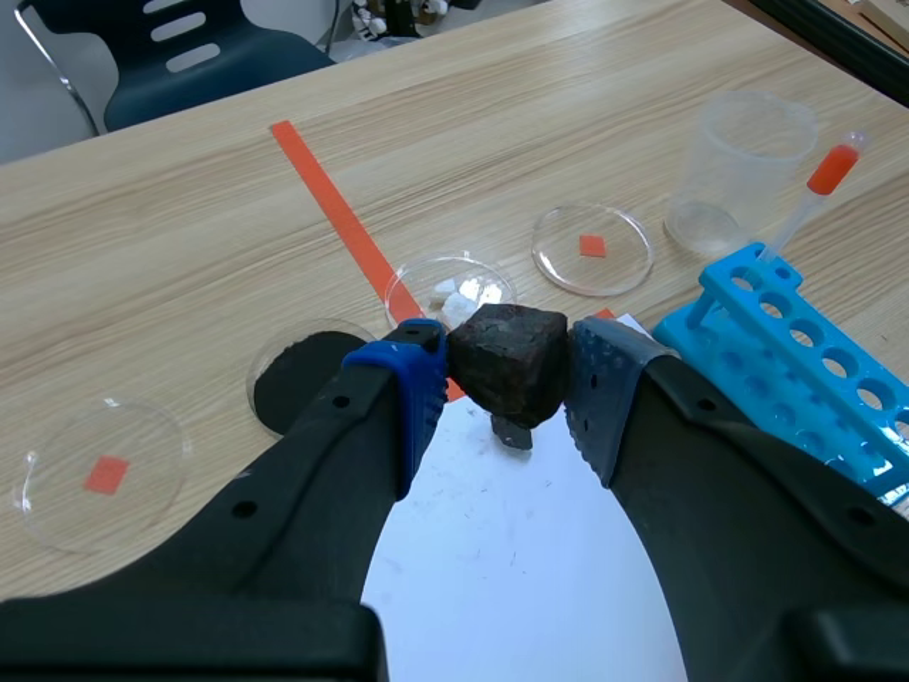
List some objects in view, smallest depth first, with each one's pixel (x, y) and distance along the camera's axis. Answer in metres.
1. plastic pipette: [838, 162]; 0.253 m
2. blue test tube rack: [798, 377]; 0.290 m
3. white paper sheet: [497, 563]; 0.297 m
4. clear petri dish: [104, 478]; 0.318 m
5. orange tape strip: [107, 475]; 0.319 m
6. clear petri dish: [294, 365]; 0.361 m
7. white chunk: [458, 309]; 0.373 m
8. white chunk: [446, 289]; 0.385 m
9. clear petri dish: [448, 289]; 0.385 m
10. clear plastic cup: [749, 147]; 0.393 m
11. orange tape strip: [379, 273]; 0.407 m
12. clear petri dish: [592, 250]; 0.424 m
13. orange tape strip: [590, 245]; 0.427 m
14. dark blue chair: [252, 56]; 1.097 m

